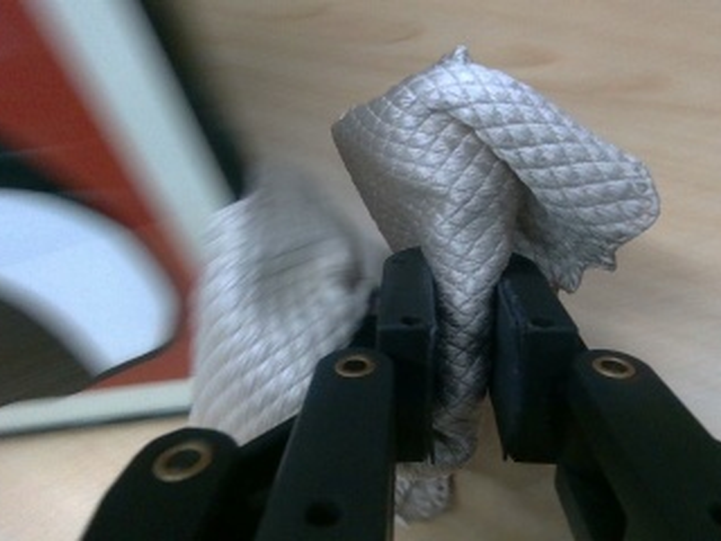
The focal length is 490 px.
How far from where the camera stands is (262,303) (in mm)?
85

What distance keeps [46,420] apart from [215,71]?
5.08 inches

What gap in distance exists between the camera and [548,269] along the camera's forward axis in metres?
0.096

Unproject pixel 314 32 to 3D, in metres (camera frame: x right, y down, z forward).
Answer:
(-0.017, -0.091, 0.188)

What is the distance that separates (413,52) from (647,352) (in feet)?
0.411

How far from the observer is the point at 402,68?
0.556 feet

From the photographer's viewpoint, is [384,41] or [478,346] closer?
[478,346]

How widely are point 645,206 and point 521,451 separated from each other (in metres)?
0.045

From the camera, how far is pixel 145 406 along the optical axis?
0.126 metres

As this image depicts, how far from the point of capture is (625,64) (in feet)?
0.494

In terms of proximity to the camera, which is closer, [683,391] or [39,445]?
[683,391]

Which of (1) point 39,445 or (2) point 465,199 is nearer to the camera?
(2) point 465,199

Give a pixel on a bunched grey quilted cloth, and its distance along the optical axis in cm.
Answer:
(494, 170), 8.2 cm

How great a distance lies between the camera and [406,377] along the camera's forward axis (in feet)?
0.240

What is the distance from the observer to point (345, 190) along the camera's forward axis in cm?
14.7

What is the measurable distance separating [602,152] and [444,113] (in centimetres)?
2.7

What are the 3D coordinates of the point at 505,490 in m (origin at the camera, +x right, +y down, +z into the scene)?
(0.031, 0.046, 0.100)

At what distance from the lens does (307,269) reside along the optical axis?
88mm
